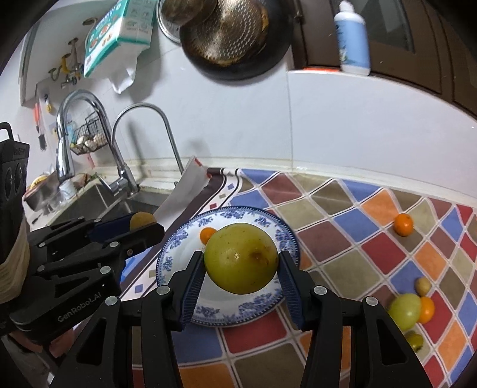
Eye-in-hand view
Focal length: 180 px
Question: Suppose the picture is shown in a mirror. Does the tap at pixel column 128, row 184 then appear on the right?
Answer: Yes

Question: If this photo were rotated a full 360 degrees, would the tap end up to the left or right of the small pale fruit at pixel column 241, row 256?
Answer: Left

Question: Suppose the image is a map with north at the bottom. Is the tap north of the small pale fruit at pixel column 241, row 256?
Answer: No

